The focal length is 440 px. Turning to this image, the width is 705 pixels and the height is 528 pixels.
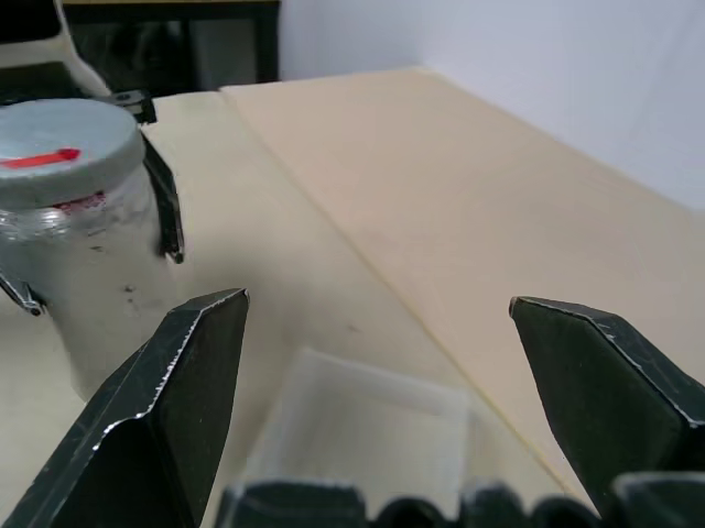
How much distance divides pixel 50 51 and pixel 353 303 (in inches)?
9.55

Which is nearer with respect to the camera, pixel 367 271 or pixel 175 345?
pixel 175 345

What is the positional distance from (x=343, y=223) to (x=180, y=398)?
359 mm

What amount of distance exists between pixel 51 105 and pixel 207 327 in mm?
103

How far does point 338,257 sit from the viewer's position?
380 millimetres

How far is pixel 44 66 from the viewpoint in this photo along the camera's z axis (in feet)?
0.48

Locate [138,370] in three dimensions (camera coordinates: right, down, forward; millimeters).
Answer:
(-31, 16, 63)

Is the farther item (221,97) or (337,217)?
(221,97)

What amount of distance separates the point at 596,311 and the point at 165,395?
0.07m

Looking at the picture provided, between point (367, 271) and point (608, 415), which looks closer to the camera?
point (608, 415)

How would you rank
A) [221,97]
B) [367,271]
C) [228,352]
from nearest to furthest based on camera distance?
[228,352] < [367,271] < [221,97]

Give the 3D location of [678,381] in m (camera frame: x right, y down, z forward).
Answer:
(0.047, 0.017, 0.062)

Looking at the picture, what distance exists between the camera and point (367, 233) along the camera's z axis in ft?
1.35

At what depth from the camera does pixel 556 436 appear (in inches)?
3.37

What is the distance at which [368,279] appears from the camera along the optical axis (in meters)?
0.36

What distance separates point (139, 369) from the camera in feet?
0.21

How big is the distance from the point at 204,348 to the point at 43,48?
0.458 feet

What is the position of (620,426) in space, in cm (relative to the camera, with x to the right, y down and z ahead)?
(4.3, 2.5, 6.7)

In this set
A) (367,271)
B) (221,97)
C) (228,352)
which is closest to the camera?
(228,352)

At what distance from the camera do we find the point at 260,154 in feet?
1.67

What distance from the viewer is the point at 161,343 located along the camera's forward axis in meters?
0.07

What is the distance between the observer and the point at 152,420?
0.190 feet

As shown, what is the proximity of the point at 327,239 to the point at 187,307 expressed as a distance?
322 millimetres
